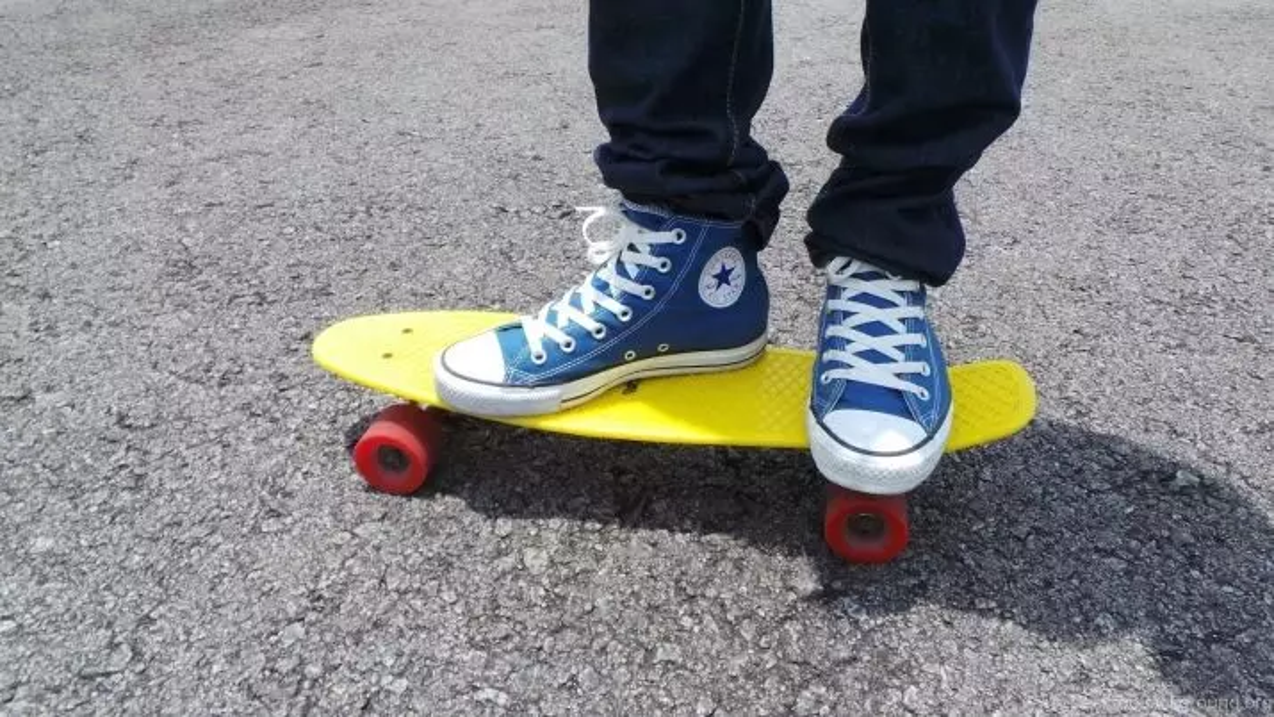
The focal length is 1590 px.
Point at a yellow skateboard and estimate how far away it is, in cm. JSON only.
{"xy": [645, 409], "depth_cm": 128.1}
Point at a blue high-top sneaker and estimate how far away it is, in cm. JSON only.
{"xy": [620, 318], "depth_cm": 128.3}
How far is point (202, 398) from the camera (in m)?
1.424
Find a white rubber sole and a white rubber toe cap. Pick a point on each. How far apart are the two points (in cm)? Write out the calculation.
White rubber sole: at (579, 387), depth: about 128.0 cm
White rubber toe cap: at (873, 430), depth: about 119.4 cm
Offset across the image: about 22.5 cm
Depth offset = 128.0 - 119.4 = 8.6 cm
Distance = sqrt(offset across the image^2 + depth offset^2) = sqrt(22.5^2 + 8.6^2) = 24.1 cm
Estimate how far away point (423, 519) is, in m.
1.277
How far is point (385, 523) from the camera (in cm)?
127.1
